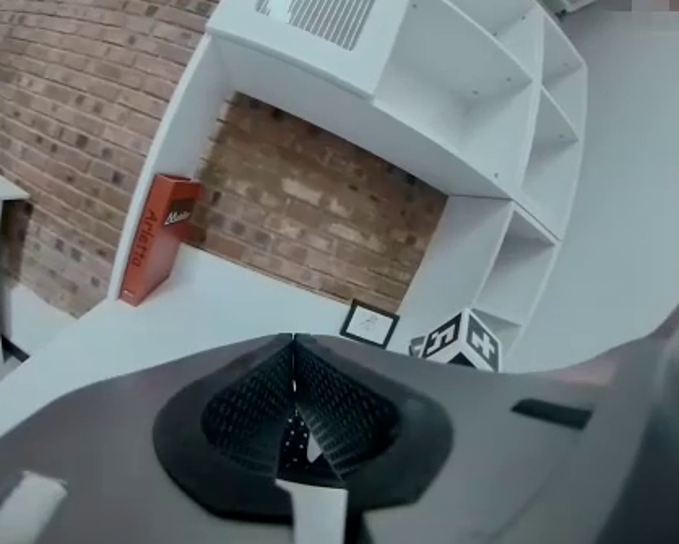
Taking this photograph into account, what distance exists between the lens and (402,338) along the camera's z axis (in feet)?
2.44

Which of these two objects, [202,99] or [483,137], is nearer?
[202,99]

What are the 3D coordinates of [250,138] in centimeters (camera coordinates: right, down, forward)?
(-23.6, -36.2, 57.3)

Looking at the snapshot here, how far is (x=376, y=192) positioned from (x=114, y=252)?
2.749 feet

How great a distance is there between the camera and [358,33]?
0.30 m

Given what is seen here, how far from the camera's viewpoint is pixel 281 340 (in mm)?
110

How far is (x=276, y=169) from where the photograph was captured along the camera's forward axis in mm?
625

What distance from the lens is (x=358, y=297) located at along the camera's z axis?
0.84 meters

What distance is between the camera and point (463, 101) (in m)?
0.64

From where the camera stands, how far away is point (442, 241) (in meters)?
0.71

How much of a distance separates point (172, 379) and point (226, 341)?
0.42 meters

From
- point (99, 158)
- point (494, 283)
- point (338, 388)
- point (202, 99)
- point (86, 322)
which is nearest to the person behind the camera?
point (338, 388)

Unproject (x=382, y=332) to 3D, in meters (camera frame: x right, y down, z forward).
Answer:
(0.131, 0.182, 0.766)

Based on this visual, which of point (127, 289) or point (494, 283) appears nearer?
point (127, 289)

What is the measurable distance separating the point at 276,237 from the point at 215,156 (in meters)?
0.29

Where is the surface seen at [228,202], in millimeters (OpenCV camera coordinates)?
(-308, -188, 616)

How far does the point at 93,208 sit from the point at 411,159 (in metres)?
0.92

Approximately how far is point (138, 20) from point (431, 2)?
83.3 cm

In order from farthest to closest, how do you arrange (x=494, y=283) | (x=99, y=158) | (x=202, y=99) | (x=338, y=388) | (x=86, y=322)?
(x=494, y=283) → (x=99, y=158) → (x=202, y=99) → (x=86, y=322) → (x=338, y=388)

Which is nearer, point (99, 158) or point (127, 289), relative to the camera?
point (127, 289)

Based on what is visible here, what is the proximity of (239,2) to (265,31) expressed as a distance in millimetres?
77

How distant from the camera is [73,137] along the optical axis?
0.39 m

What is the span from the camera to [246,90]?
0.45m
